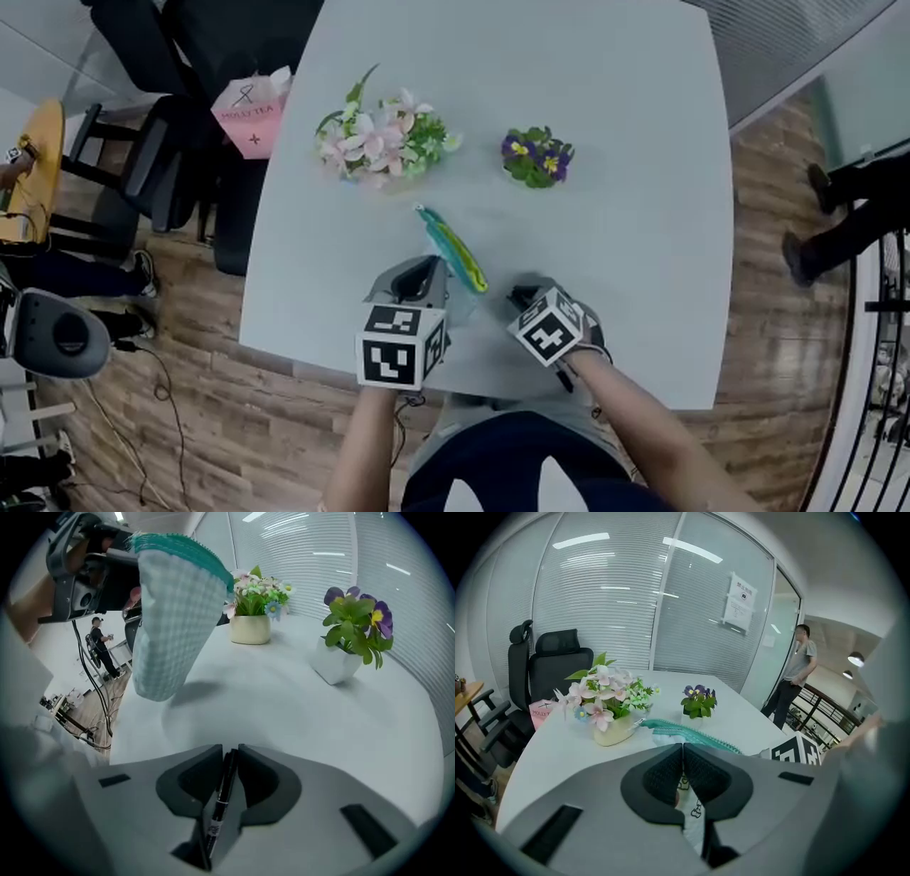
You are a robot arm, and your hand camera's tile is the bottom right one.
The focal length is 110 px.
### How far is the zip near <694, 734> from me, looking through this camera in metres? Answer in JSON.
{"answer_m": 0.128}

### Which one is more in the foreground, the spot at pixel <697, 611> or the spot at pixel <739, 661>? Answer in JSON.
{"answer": "spot at pixel <697, 611>"}

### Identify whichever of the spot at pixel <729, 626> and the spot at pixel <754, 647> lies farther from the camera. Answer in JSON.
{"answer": "spot at pixel <754, 647>"}

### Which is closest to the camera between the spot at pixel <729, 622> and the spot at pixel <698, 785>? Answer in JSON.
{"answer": "spot at pixel <698, 785>"}

